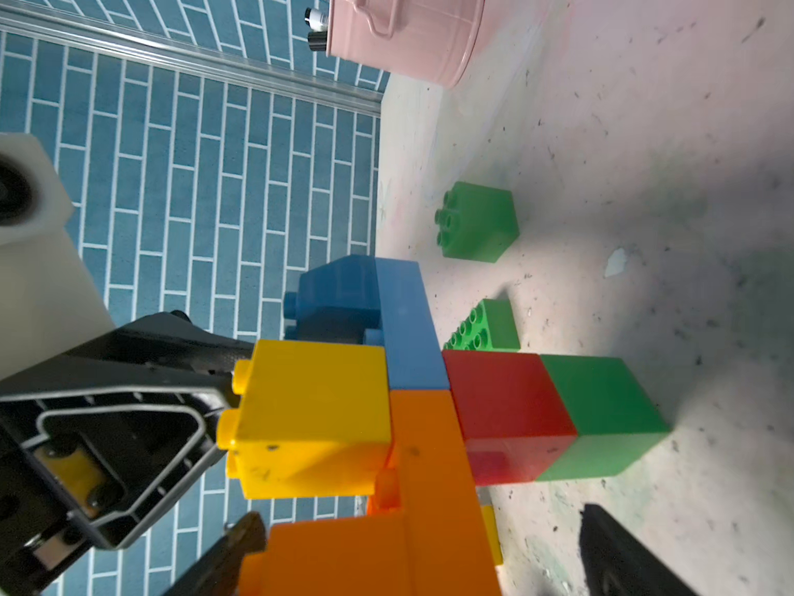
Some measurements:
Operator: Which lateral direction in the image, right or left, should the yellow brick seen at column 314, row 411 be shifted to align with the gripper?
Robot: Right.
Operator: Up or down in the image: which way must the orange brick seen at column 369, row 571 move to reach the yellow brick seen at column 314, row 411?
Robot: Up.
